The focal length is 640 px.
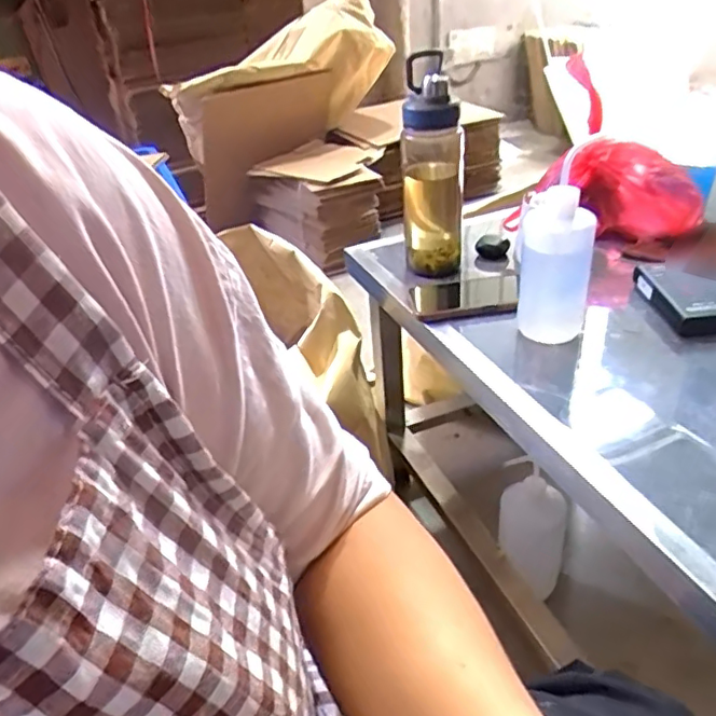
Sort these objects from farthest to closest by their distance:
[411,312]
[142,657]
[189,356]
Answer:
[411,312], [189,356], [142,657]

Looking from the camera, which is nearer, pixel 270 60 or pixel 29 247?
pixel 29 247

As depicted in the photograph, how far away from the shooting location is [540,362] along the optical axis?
0.68 meters

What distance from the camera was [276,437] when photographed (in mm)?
278

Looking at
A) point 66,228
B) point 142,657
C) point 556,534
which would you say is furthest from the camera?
point 556,534

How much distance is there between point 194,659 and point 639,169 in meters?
0.81

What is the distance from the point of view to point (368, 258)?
925mm

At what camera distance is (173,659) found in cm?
17.8

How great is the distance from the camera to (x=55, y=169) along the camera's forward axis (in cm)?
20.3

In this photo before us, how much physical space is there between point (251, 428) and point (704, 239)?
72.2 cm

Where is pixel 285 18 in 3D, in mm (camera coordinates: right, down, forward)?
(-210, -978, 1838)

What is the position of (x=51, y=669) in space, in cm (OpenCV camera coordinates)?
(-7.4, 7.5, 15.4)

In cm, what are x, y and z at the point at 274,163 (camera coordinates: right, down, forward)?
(-25.9, -60.3, 197.5)

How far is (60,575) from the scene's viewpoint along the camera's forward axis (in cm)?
15.7

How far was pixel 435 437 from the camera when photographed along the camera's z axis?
1.26 metres

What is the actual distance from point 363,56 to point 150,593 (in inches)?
74.09

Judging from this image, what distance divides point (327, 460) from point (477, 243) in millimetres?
632

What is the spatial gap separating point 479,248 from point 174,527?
2.489 feet

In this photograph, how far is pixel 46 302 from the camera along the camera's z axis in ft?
0.60

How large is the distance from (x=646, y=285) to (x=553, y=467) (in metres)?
0.29

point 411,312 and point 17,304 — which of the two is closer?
point 17,304

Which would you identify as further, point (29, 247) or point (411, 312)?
point (411, 312)

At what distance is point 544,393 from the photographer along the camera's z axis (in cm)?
61.7
